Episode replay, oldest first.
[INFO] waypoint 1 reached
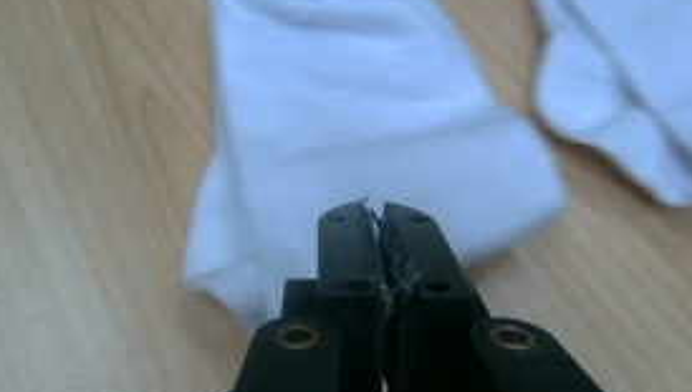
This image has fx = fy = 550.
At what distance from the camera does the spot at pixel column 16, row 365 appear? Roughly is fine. 0.13 metres
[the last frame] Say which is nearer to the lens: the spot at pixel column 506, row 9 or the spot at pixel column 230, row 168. The spot at pixel column 230, row 168
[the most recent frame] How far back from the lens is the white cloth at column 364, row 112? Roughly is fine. 0.17 metres
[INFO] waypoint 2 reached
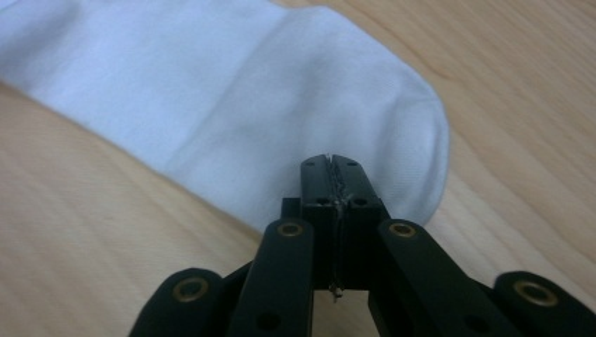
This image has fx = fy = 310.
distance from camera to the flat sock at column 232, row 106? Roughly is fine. 0.12 metres
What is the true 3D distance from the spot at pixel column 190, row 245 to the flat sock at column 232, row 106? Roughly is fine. 0.05 metres
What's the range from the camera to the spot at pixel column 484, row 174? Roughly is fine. 0.12 metres
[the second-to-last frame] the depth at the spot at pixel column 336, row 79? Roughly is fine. 0.17 metres
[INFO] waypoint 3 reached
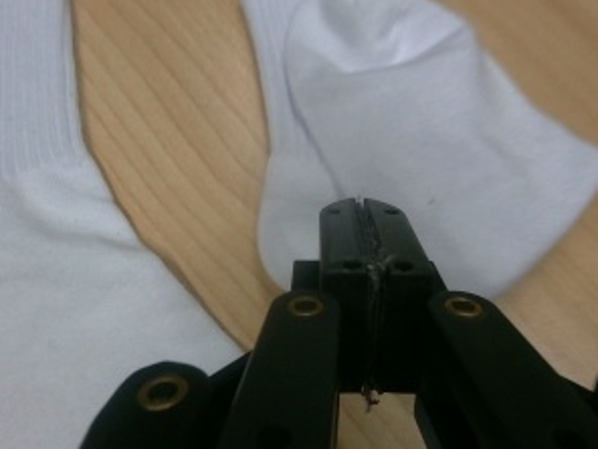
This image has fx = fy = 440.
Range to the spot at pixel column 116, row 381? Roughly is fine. 0.12 metres
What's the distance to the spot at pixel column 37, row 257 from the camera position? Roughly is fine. 0.13 metres
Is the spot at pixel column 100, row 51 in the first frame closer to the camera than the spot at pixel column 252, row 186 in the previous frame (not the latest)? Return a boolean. False
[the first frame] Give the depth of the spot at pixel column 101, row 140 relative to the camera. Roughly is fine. 0.16 metres
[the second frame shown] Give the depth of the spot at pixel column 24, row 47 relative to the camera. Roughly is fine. 0.11 metres
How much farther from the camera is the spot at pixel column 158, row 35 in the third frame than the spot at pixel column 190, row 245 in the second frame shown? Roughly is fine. 0.05 metres
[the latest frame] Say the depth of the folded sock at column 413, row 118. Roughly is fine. 0.14 metres
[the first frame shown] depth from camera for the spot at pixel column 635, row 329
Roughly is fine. 0.16 metres
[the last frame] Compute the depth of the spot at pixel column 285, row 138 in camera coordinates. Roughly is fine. 0.15 metres
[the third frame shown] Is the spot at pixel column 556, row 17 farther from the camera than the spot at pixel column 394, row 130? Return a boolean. True
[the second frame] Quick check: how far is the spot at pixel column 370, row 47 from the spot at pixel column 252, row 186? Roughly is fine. 0.07 metres
